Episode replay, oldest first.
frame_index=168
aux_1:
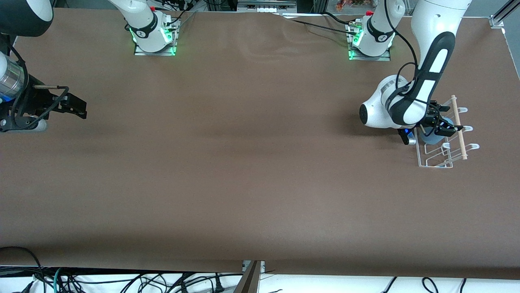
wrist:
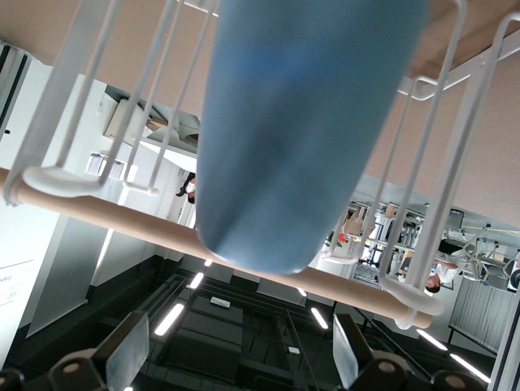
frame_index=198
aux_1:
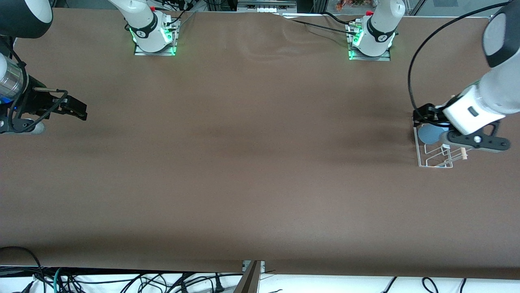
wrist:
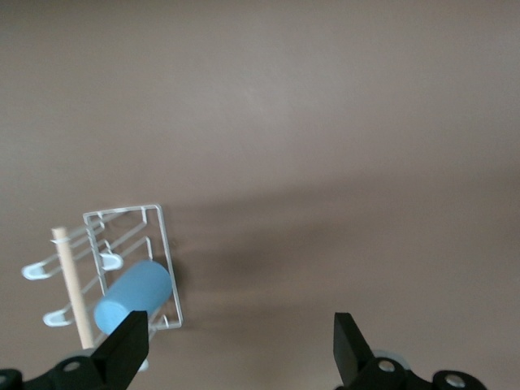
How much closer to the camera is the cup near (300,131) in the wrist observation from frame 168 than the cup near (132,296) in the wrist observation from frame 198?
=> 322 mm
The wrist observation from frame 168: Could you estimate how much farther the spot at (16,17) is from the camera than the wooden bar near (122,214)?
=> about 257 mm
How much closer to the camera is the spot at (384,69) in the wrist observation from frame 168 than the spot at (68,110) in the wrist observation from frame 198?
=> 404 mm
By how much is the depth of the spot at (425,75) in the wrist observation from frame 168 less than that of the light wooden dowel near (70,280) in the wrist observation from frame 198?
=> 156 mm
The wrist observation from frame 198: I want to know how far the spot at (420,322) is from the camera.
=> about 569 mm
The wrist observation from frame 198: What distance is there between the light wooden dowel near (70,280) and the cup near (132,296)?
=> about 81 mm
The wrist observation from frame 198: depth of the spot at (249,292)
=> about 566 mm
